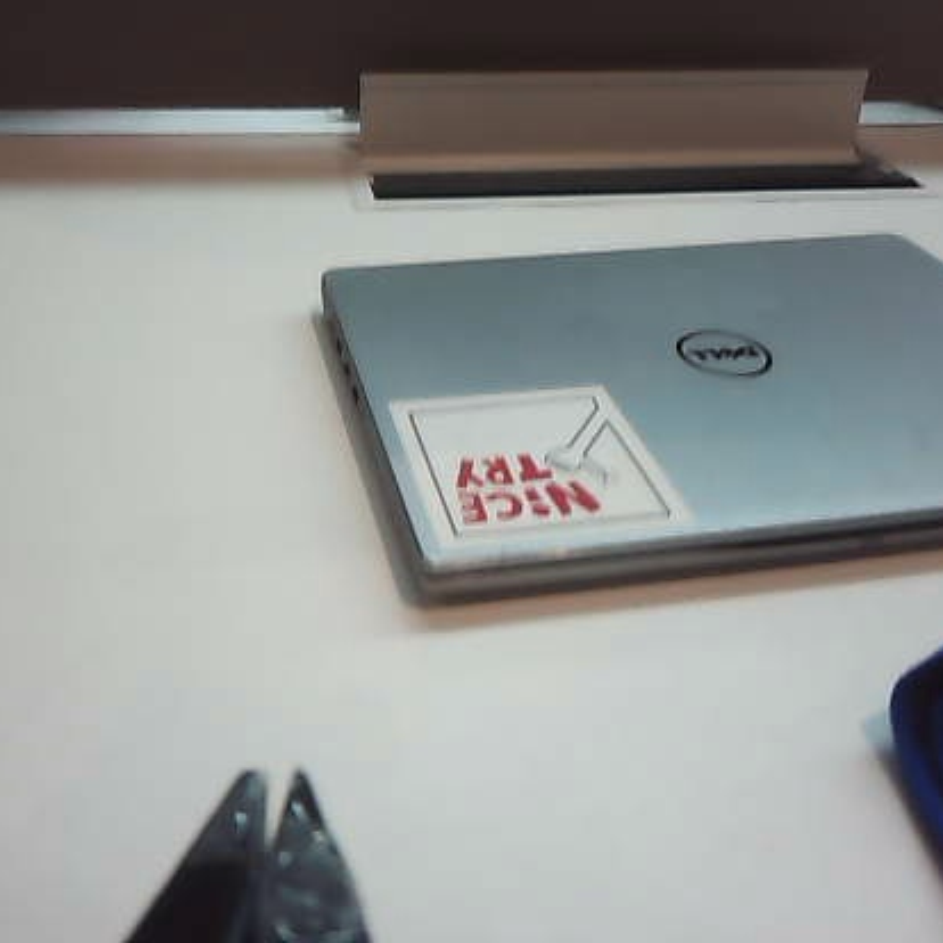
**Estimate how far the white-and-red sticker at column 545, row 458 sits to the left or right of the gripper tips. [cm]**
Right by 7.0 cm.

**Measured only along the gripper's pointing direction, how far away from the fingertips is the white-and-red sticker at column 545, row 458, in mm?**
258 mm.

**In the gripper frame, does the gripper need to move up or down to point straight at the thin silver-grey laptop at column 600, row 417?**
Down.

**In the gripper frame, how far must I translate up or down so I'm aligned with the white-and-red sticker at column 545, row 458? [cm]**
Down by 12.4 cm.

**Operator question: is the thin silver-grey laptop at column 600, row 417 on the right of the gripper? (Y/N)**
Y.

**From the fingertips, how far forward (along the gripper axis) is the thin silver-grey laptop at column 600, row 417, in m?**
0.286 m.

